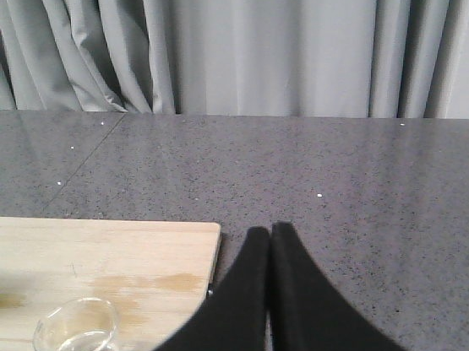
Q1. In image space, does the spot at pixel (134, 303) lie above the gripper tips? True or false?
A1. False.

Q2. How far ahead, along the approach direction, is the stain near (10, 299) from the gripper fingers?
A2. About 19 cm.

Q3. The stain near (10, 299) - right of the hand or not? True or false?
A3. False.

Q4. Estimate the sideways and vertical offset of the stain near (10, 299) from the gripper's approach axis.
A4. 22 cm left, 18 cm down.

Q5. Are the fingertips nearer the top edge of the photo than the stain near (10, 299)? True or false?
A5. True.

